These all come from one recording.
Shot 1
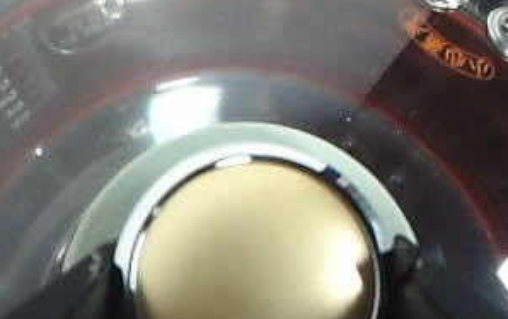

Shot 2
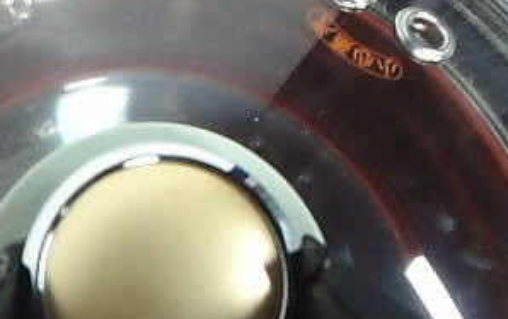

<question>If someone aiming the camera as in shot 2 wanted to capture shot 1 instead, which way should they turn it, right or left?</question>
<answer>Left.</answer>
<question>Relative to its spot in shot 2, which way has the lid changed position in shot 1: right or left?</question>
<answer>Right.</answer>
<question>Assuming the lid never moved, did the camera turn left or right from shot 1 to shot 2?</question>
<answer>Right.</answer>
